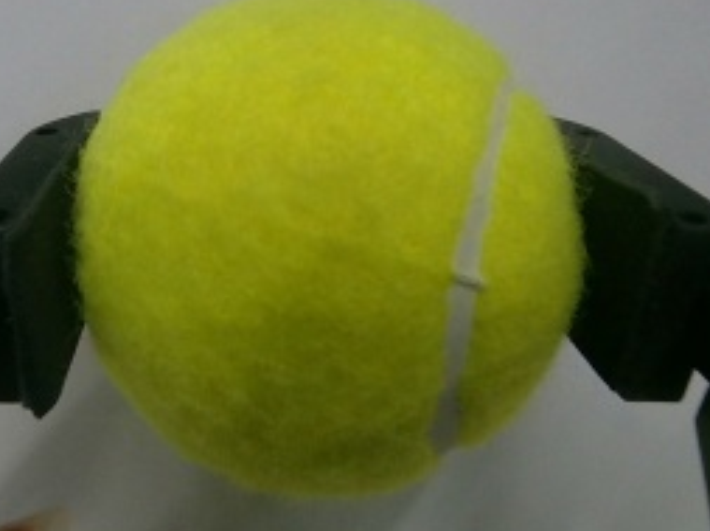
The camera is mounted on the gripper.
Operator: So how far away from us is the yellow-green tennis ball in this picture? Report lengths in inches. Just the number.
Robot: 1.9
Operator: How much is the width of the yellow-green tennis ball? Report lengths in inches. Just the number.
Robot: 2.0
